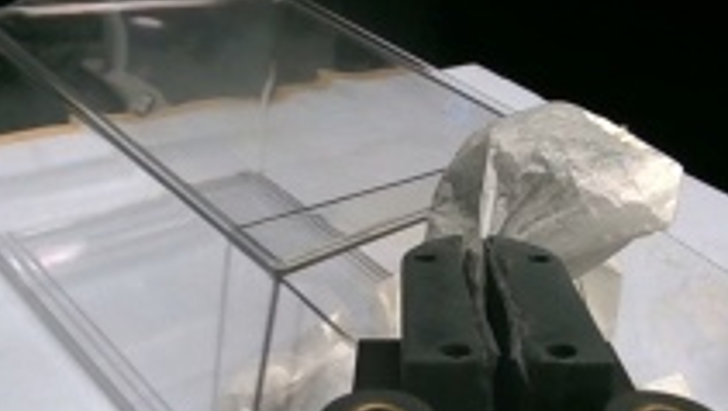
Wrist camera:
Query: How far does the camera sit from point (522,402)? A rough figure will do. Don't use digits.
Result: eight centimetres
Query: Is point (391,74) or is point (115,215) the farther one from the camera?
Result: point (391,74)
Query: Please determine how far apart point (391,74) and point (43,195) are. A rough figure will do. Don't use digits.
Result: sixteen centimetres
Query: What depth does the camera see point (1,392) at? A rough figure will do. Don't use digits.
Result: twenty-seven centimetres
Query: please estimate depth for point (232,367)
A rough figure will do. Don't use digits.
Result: twenty-one centimetres
